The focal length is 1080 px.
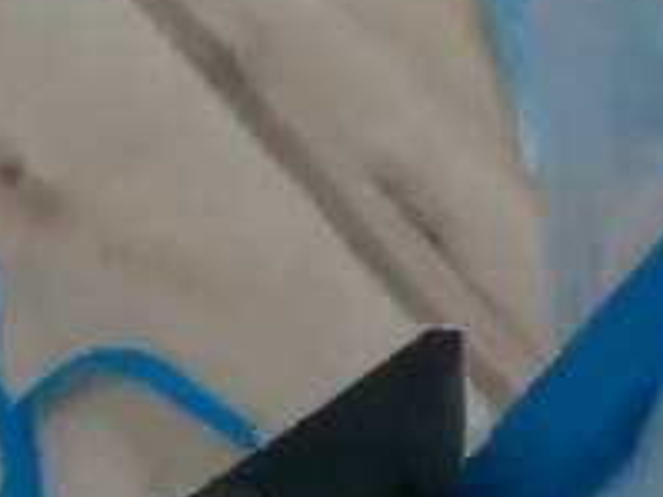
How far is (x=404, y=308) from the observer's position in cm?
25.1

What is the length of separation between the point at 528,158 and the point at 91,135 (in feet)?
0.346

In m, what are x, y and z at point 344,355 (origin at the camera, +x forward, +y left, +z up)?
(0.244, -0.004, -0.023)

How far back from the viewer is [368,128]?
0.276m

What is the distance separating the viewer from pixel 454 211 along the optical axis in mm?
265

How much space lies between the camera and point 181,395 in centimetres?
23.7

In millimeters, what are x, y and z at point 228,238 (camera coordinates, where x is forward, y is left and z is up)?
(257, 22, 3)

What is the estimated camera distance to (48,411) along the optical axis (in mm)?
234

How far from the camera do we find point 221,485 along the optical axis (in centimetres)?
7.8

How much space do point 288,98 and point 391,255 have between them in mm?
51

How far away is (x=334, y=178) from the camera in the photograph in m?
0.267

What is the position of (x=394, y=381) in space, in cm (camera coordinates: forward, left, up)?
(9.3, -0.6, -1.1)

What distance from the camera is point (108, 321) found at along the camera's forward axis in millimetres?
244

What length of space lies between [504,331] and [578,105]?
73mm

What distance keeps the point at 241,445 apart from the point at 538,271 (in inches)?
3.13

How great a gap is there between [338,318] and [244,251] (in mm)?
27

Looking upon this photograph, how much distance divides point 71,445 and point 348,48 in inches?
4.76

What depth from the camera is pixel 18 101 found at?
0.272m
